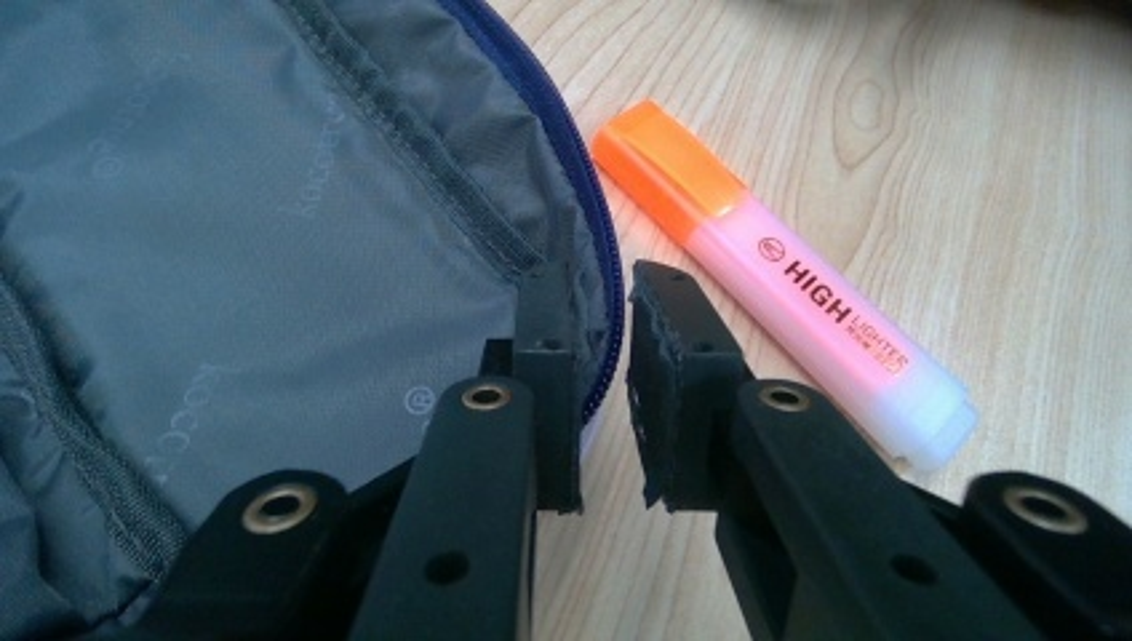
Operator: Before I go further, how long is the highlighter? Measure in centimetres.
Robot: 12.1 cm
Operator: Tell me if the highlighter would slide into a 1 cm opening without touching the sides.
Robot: no
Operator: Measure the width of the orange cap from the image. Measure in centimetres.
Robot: 2.3 cm
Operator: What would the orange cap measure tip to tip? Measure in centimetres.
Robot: 3.9 cm
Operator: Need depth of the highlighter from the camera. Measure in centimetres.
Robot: 13.9 cm
